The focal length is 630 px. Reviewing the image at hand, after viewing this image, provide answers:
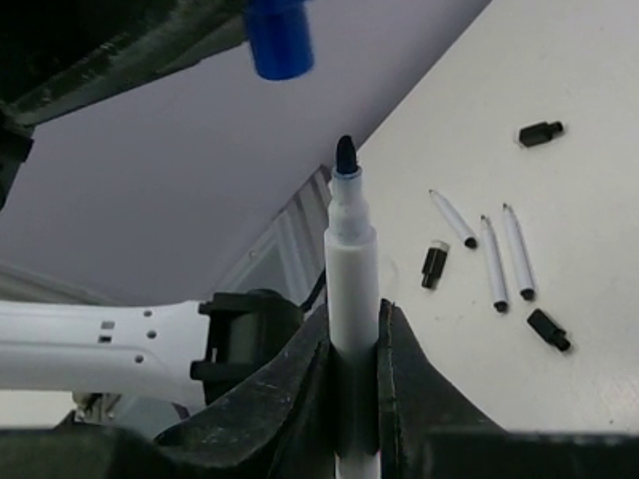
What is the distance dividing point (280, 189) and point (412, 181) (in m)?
0.20

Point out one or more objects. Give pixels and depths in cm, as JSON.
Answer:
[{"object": "white-barrelled pen", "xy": [350, 270], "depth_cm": 10.7}, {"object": "loose pens", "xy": [494, 262], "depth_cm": 46.7}]

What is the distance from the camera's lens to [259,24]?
0.08 meters

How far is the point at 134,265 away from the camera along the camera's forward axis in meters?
0.77

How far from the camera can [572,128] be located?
0.46 m

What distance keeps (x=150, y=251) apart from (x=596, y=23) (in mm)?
538

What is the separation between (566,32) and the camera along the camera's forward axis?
507mm

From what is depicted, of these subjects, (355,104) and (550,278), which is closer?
(550,278)

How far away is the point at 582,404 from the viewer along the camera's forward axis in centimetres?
37.0

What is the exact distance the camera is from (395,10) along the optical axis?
2.054 ft

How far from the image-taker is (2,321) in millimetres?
428

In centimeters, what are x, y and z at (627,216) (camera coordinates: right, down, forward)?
(20.3, -1.5, 39.6)

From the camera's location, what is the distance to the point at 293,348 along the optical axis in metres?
0.12

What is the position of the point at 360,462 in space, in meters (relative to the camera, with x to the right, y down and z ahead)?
(0.008, 0.045, 0.127)

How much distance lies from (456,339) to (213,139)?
13.91 inches

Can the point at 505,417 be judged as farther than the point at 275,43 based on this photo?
Yes

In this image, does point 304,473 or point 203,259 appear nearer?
point 304,473

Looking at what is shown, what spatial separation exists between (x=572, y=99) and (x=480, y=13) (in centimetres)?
21.3
